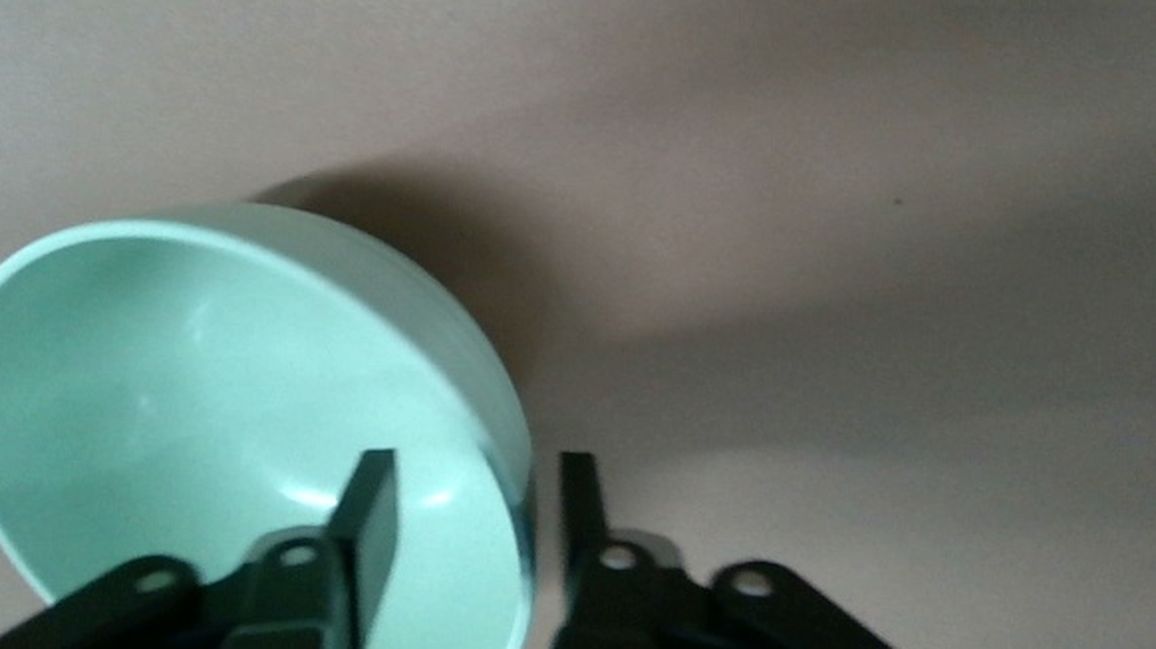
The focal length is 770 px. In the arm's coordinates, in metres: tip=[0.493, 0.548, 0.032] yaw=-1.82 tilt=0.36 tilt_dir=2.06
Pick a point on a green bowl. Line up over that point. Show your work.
Green bowl: pixel (175, 382)
Going straight down, the gripper lands at: (525, 401)
Gap right in the image ≈ -0.088 m
Gap up in the image ≈ 0.005 m
Image right, in the arm's axes = (cos(yaw), sin(yaw)) = (cos(-1.82), sin(-1.82)) = (-0.247, -0.969)
Image up, in the arm's axes = (-sin(yaw), cos(yaw)) = (0.969, -0.247)
Move = gap right × image right + gap up × image up = -0.088 × (-0.247, -0.969) + 0.005 × (0.969, -0.247) = (0.027, 0.084) m
Goal = tip + move = (0.493, 0.548) + (0.027, 0.084) = (0.520, 0.632) m
Distance to move = √(0.027² + 0.084²) = 0.088 m
Lined up before the move (within 0.02 m)? 0.088 ≥ 0.02, so no
